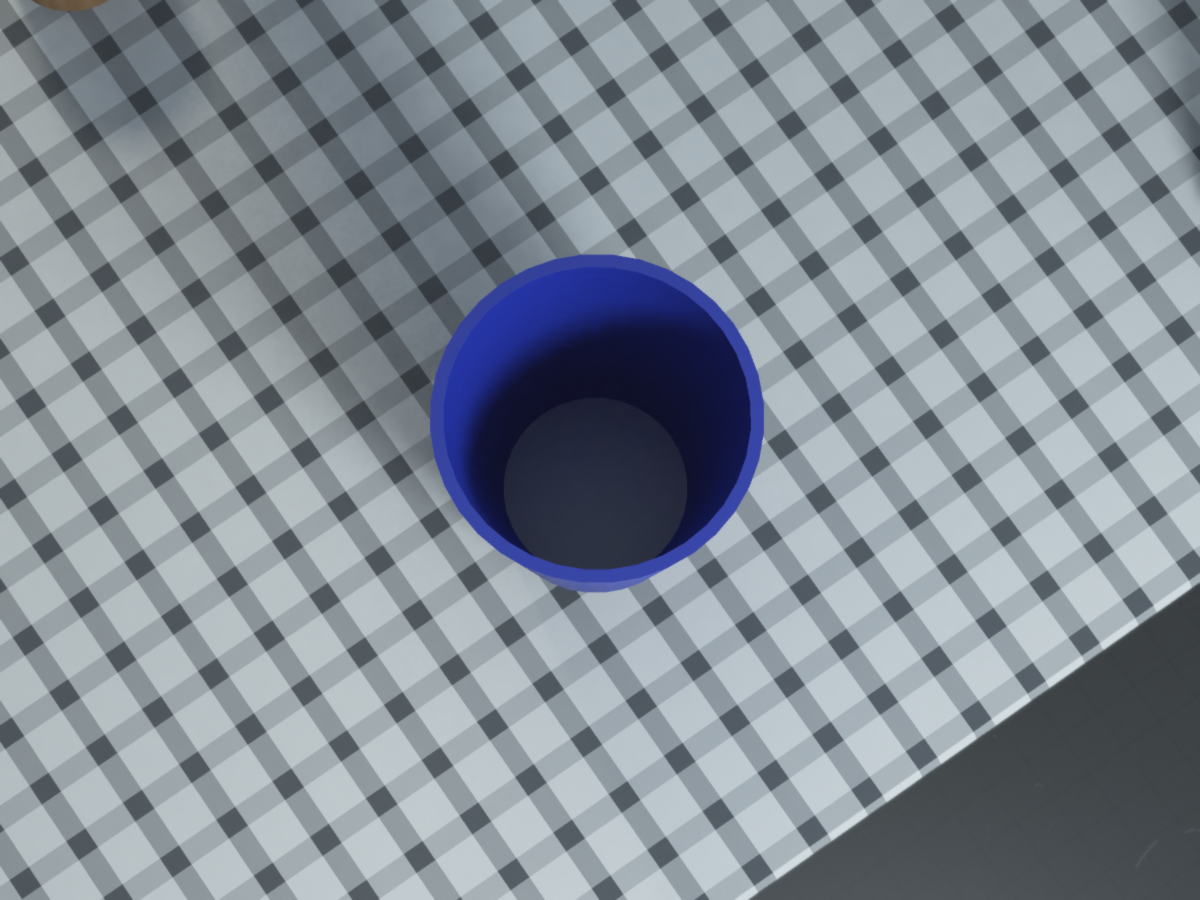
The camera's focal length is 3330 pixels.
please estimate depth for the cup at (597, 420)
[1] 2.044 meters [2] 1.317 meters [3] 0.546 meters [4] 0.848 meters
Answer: 4
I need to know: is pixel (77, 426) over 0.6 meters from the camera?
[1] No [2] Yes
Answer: 2
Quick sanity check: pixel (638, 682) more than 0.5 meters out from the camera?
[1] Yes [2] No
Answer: 1
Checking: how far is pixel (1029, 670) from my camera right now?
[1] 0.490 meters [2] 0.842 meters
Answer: 2
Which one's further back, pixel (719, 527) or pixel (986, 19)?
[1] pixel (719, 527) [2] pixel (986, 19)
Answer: 2
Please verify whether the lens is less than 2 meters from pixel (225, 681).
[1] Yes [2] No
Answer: 1
